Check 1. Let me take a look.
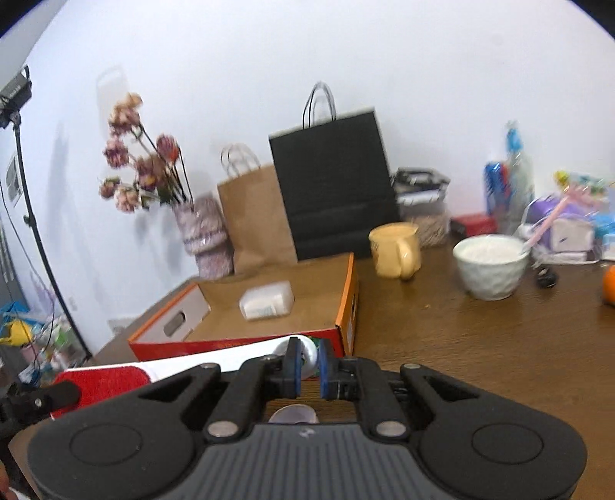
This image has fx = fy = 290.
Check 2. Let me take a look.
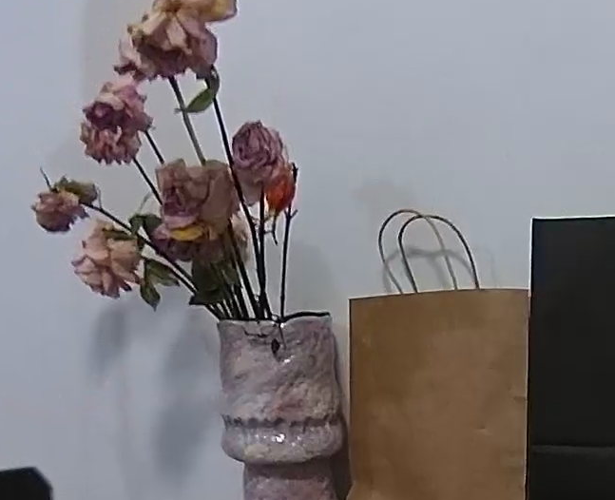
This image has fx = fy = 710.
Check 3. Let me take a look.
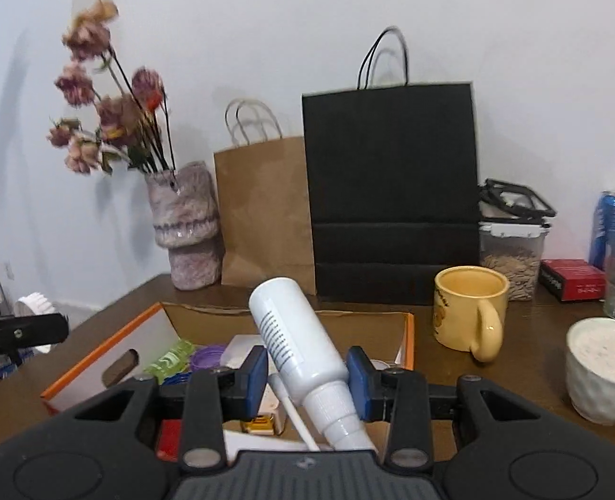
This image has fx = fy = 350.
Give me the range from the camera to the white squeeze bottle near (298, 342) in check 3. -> From where the picture was taken, the white squeeze bottle near (298, 342) in check 3 is about 136 mm away.
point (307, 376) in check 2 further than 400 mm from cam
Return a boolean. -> true
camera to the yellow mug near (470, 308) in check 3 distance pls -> Along the camera's viewing axis, the yellow mug near (470, 308) in check 3 is 364 mm out.
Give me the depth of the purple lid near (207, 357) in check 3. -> The camera depth at the purple lid near (207, 357) in check 3 is 400 mm.
